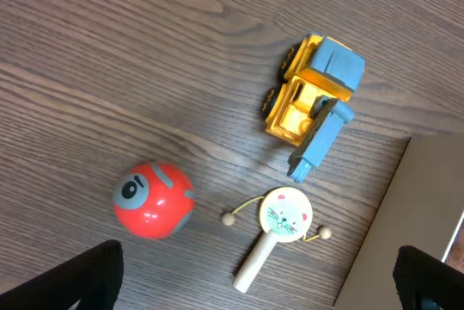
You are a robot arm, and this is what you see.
<question>Quick check: the red ball wider than 11 cm? Write 1 for yes and 0 for no.</question>
<answer>0</answer>
<question>Find the distance between the small wooden rattle drum at 285,207 and the red ball at 153,196. Roughly is fine.</question>
<answer>approx. 12 cm</answer>
<question>Can you tell me which is farther away, the small wooden rattle drum or the yellow toy truck?</question>
<answer>the small wooden rattle drum</answer>
<question>How far does the red ball lie from the point of view of this shot? Roughly is fine.</question>
<answer>approx. 20 cm</answer>
